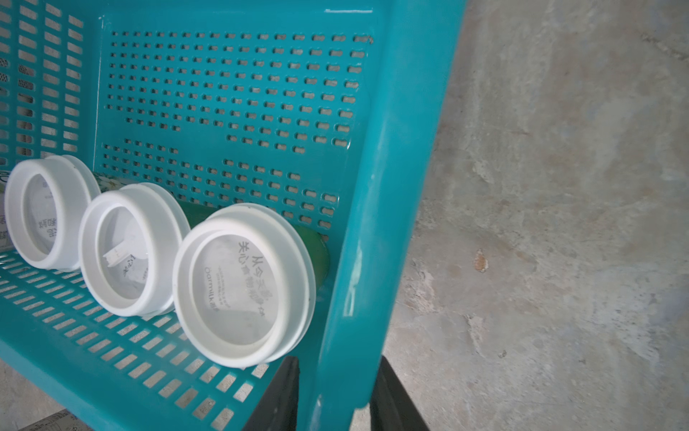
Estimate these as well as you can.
1. With x right, y down, z forward as the camera axes, give the position of the yogurt cup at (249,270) relative to the gripper's fingertips in millimetres.
[-43, -30, 26]
